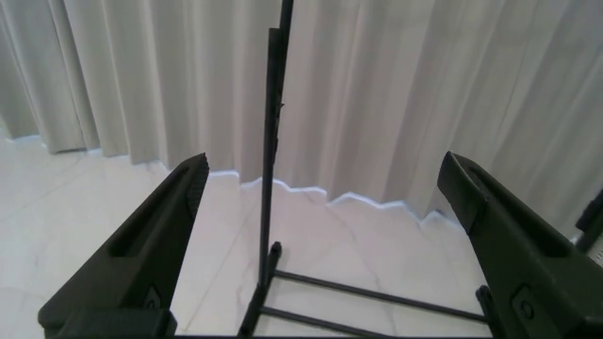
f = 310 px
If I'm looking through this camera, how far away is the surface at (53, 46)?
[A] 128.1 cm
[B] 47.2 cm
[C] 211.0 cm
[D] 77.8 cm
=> A
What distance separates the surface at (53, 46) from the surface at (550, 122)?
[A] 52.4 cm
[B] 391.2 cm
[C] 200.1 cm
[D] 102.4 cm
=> C
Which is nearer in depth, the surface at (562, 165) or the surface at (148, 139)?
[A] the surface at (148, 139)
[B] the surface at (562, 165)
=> B
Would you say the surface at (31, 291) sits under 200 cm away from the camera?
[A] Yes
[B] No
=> A
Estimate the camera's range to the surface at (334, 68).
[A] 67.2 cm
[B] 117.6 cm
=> B
